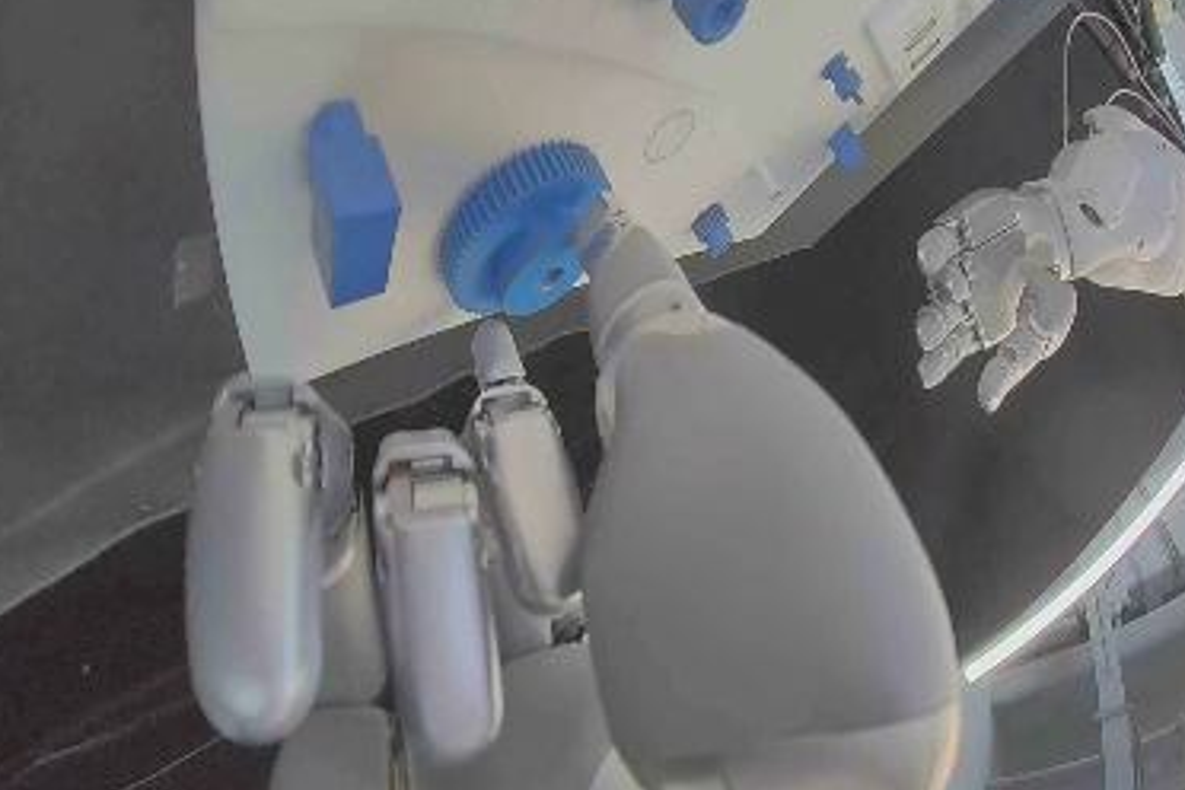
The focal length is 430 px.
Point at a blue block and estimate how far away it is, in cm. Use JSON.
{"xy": [348, 202], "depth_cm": 6.1}
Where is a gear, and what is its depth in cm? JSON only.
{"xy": [527, 224], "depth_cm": 12.2}
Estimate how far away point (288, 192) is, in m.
0.07
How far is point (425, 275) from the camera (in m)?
0.13
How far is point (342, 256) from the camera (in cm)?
6.5
